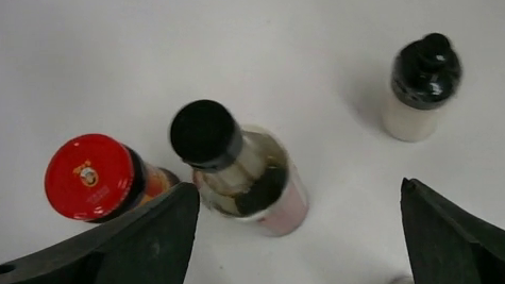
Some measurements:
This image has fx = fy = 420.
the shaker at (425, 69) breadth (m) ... 0.052
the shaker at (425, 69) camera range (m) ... 0.331
